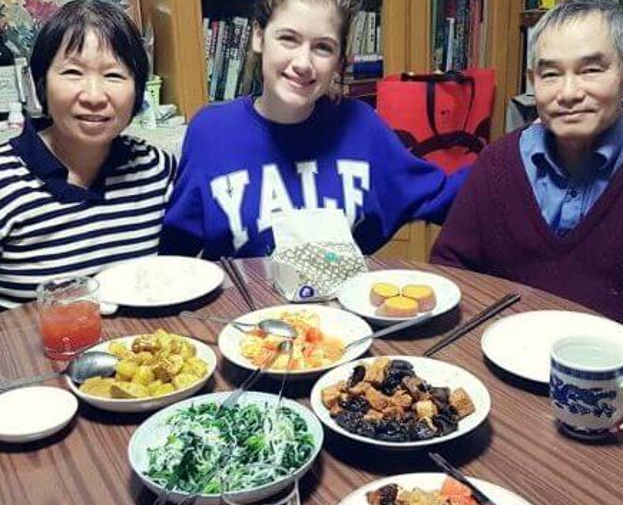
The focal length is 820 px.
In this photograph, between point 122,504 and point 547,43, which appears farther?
point 547,43

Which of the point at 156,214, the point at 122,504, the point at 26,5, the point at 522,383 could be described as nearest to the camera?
the point at 122,504

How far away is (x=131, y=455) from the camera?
952mm

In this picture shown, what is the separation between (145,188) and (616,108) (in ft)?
3.30

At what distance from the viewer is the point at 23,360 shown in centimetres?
128

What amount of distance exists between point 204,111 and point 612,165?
3.09 feet

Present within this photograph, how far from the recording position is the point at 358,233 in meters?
2.02

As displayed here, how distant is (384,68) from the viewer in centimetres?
327

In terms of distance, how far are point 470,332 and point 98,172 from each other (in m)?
0.89

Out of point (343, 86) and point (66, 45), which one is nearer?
point (66, 45)

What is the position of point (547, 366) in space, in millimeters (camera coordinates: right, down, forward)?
(347, 167, 1191)

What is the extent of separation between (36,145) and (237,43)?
1494 mm

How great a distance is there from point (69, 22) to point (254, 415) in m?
0.97

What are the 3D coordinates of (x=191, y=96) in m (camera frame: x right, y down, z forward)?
(-0.43, -0.55, 2.91)

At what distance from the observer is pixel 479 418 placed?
1.01 m

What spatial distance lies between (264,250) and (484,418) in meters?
0.98

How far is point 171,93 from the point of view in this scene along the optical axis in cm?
296

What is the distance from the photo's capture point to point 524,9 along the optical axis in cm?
336

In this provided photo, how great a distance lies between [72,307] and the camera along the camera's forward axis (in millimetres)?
1304

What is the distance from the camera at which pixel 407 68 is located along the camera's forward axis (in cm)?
330

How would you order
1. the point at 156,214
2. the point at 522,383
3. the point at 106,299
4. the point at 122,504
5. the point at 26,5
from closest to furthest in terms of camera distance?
the point at 122,504 < the point at 522,383 < the point at 106,299 < the point at 156,214 < the point at 26,5

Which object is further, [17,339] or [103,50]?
[103,50]

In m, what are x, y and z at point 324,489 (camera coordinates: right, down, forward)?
(0.01, 0.27, 0.94)
